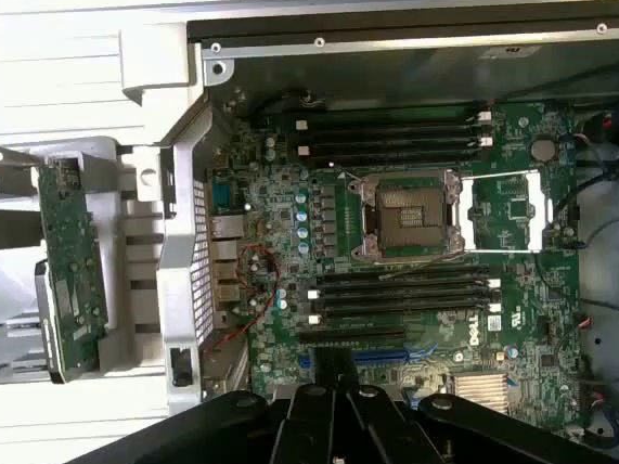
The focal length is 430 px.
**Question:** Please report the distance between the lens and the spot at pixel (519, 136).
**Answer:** About 36.6 centimeters.

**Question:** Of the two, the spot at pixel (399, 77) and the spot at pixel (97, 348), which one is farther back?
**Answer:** The spot at pixel (97, 348).

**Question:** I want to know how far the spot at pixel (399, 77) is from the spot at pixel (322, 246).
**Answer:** About 14.8 centimeters.

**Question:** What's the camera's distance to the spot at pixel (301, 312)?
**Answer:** About 36.1 centimeters.

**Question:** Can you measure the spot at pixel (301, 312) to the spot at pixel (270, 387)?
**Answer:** About 7.1 centimeters.

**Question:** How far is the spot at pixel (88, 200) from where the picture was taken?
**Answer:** About 35.7 centimeters.

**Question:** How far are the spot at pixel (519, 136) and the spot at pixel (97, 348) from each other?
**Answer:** About 39.4 centimeters.

